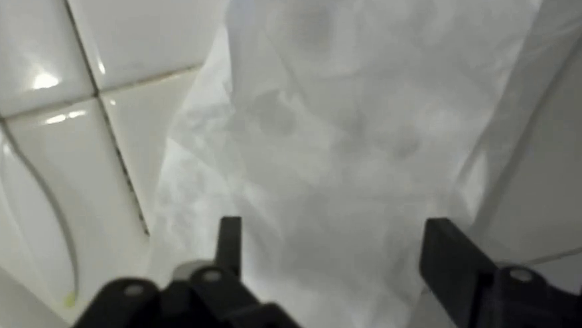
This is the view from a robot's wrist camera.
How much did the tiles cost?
Can't tell from the photo
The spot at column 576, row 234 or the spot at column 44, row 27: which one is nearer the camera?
The spot at column 44, row 27.
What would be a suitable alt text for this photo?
A gripper's two jaws are poised over a crumpled sheet lying on a tiled surface.
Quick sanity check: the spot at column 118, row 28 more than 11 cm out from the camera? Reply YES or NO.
YES.
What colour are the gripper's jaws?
Black
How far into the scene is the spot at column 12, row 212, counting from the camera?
Roughly 17.4 cm.
